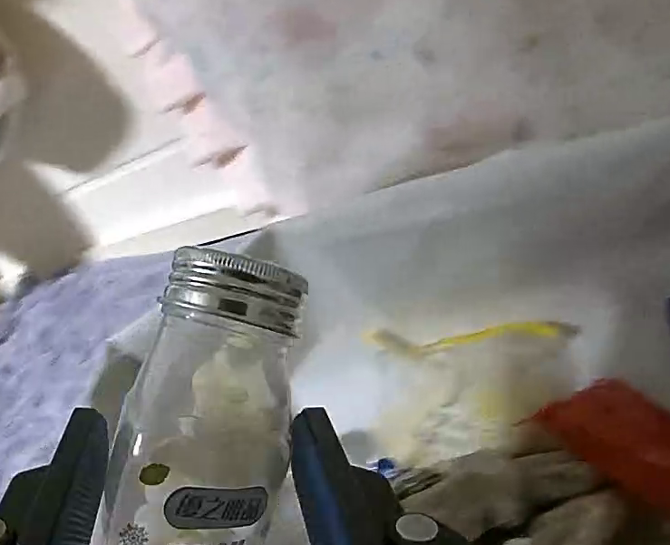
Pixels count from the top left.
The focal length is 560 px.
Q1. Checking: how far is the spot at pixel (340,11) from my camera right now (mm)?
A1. Estimated at 219 mm.

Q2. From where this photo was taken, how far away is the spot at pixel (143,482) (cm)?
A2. It's roughly 9.8 cm from the lens.

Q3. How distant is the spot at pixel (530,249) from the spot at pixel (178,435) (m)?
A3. I'd say 0.166 m.

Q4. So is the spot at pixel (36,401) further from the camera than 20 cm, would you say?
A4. Yes

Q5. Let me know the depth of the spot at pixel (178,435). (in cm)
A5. The spot at pixel (178,435) sits about 10.0 cm away.

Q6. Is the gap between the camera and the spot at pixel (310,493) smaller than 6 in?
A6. Yes

